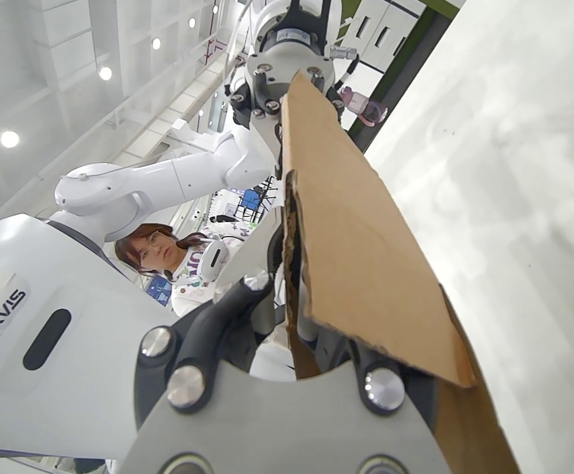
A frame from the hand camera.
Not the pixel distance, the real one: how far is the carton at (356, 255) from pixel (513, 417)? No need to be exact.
~22cm.
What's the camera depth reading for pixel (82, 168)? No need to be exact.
~45cm.
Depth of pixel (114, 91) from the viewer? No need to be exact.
~440cm.
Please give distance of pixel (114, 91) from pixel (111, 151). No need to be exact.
~110cm.
